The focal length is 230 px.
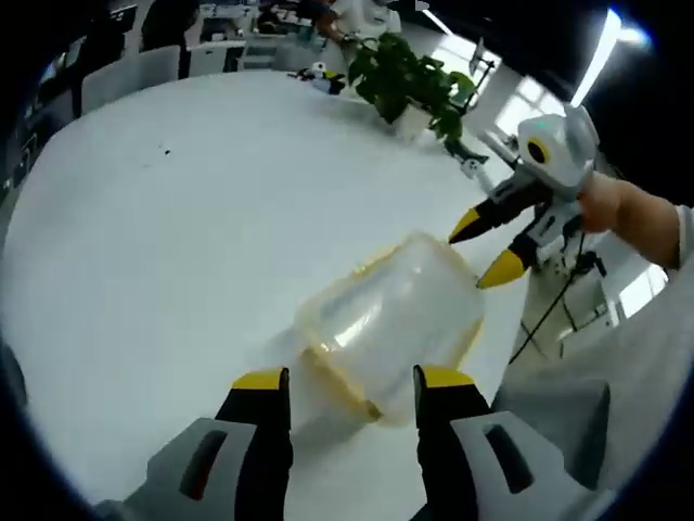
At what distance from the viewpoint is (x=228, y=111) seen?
0.39 metres

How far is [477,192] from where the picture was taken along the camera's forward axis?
0.59 meters

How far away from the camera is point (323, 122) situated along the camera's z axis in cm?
48.0

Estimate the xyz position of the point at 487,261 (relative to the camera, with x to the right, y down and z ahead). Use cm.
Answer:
(26.4, 0.0, 39.7)

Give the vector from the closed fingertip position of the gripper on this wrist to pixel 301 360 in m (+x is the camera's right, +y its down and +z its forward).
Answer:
(-0.043, 0.038, 0.064)

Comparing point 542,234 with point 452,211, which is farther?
point 452,211

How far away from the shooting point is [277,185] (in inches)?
11.79

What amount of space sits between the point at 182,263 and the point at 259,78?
80.3cm

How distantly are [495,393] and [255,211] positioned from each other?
0.40m

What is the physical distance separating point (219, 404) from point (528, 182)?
0.36 m

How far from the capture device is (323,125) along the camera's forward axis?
18.42 inches

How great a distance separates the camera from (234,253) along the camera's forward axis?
22.0 cm

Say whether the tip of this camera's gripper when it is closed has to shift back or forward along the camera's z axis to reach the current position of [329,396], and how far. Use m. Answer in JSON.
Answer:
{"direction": "forward", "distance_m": 0.053}

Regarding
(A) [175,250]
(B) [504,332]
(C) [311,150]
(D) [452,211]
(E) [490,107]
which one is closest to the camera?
(A) [175,250]

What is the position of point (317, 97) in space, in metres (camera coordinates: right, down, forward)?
(-0.115, -0.525, 0.596)

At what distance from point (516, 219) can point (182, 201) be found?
884 mm

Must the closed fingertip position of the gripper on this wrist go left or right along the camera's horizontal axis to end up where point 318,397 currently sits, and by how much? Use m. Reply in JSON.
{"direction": "left", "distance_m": 0.028}

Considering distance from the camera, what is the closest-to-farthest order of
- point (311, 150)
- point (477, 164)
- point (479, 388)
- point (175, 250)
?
1. point (175, 250)
2. point (479, 388)
3. point (311, 150)
4. point (477, 164)

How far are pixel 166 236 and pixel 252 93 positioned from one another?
53.9 centimetres

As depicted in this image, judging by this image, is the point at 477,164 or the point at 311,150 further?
the point at 477,164

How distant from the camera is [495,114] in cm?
329.7

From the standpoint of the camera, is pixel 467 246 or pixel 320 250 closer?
pixel 320 250

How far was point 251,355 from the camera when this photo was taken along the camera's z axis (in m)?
0.17

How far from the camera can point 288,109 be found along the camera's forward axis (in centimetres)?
47.4

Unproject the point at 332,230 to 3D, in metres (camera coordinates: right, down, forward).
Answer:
(-0.026, -0.038, 0.288)

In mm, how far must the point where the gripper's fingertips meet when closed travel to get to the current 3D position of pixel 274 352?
93

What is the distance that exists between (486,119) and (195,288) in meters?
5.25
